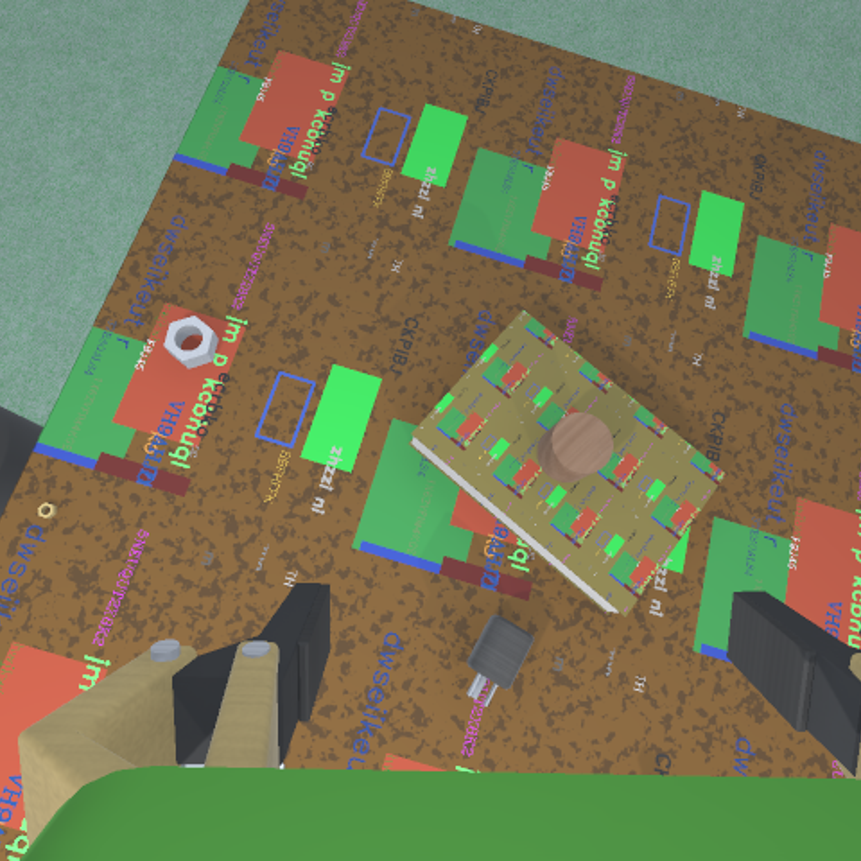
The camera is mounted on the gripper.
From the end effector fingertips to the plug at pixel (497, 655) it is 28.1 cm.
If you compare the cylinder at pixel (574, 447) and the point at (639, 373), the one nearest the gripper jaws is the cylinder at pixel (574, 447).
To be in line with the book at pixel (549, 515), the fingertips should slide 6.5 cm right.
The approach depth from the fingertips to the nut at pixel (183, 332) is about 33.6 cm.
